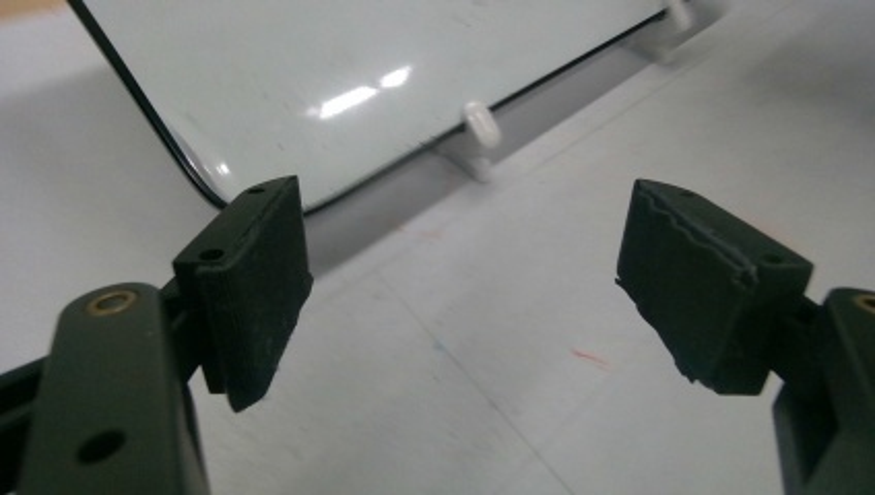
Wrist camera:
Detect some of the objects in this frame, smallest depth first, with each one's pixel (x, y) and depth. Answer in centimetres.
- glass panel: [329, 93]; 17.1 cm
- white plastic clip: [481, 133]; 19.8 cm

